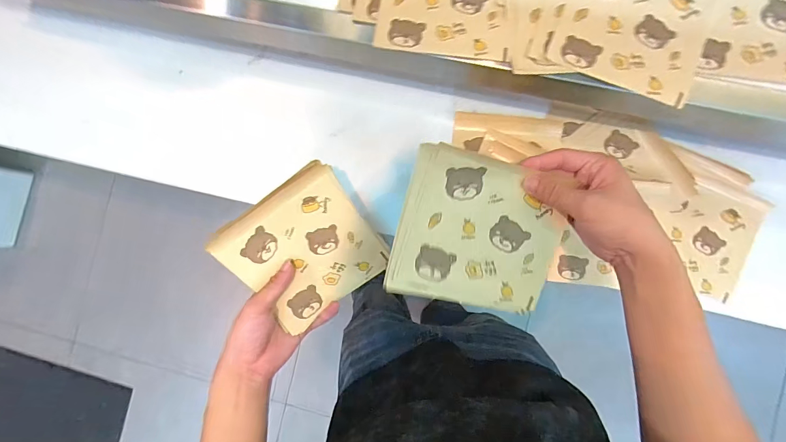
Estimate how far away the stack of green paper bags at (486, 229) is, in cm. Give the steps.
Opposite edges: (400, 215), (553, 257)
Actual span ≈ 15.0 cm
Span in the image = sqrt((553 - 400)^2 + (257 - 215)^2) = 159 px
Focal length ≈ 370 px
Depth = focal length * actual span / span in the image = 370 * 15.0 / 159 = 34.9 cm
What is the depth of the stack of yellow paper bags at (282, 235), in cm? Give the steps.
Opposite edges: (218, 261), (334, 171)
Actual span ≈ 16.4 cm
Span in the image = sqrt((334 - 218)^2 + (261 - 171)^2) = 147 px
Depth = focal length * actual span / span in the image = 370 * 16.4 / 147 = 41.3 cm
